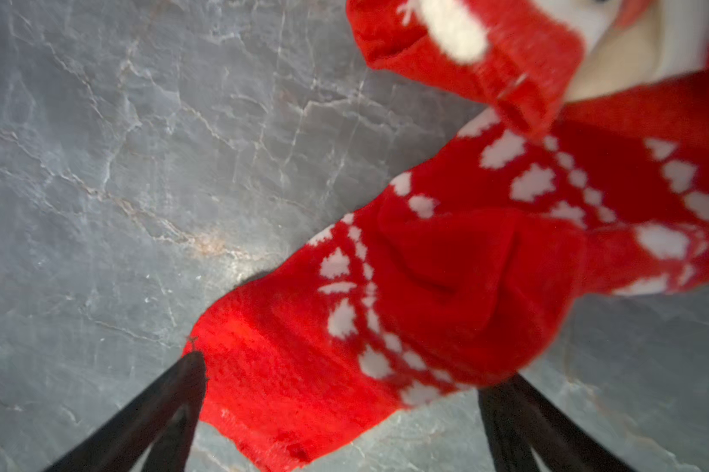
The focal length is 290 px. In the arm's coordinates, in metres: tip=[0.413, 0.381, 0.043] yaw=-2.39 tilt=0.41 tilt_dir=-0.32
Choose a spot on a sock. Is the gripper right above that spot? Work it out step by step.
Sock: at (376, 308)
Where the gripper would land: (344, 354)
Error right in the image ≈ 0.011 m
Error up in the image ≈ 0.018 m
Image right, in the arm's axes = (cos(yaw), sin(yaw)) = (cos(-2.39), sin(-2.39)) = (-0.731, -0.683)
Image up, in the arm's axes = (-sin(yaw), cos(yaw)) = (0.683, -0.731)
Move = error right × image right + error up × image up = 0.011 × (-0.731, -0.683) + 0.018 × (0.683, -0.731) = (0.004, -0.021) m
Target = tip + move = (0.413, 0.381) + (0.004, -0.021) = (0.417, 0.360) m
Length of the move = √(0.004² + (-0.021)²) = 0.021 m
Lined up (within 0.02 m)? 0.021 ≥ 0.02, so no
